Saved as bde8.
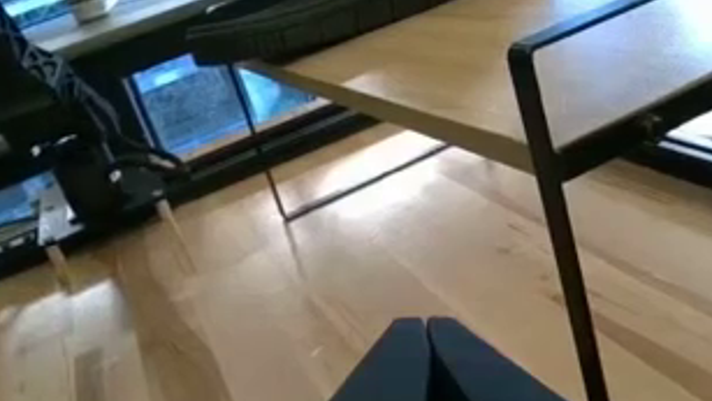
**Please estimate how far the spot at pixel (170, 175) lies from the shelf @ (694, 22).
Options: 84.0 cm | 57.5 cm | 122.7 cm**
57.5 cm

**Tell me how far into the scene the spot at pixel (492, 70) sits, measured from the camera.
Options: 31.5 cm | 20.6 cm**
31.5 cm

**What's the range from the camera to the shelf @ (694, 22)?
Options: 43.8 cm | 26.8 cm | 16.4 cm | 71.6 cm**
26.8 cm

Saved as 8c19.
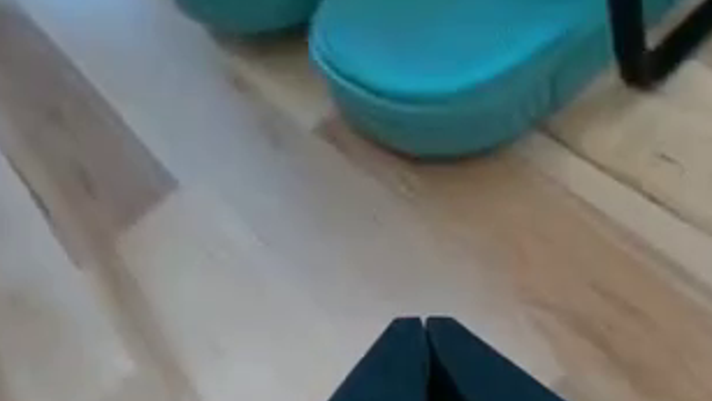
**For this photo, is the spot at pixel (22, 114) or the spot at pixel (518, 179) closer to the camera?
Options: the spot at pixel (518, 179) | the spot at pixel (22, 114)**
the spot at pixel (518, 179)

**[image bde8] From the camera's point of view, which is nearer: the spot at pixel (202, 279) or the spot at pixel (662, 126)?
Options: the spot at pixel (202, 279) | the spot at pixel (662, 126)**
the spot at pixel (662, 126)

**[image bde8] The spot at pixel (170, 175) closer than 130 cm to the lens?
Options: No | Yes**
Yes

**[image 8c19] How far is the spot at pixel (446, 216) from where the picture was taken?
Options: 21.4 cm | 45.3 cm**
21.4 cm

